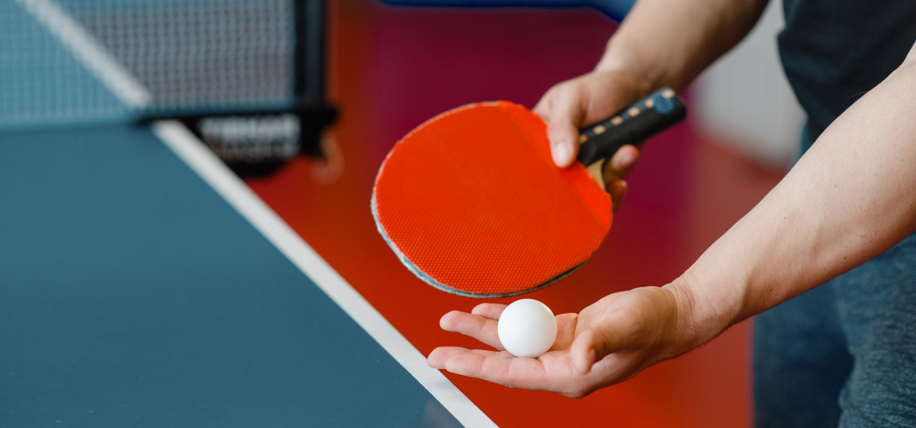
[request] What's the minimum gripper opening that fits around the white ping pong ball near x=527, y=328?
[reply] 0.039 m.
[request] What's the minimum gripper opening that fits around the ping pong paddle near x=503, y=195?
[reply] 0.143 m.
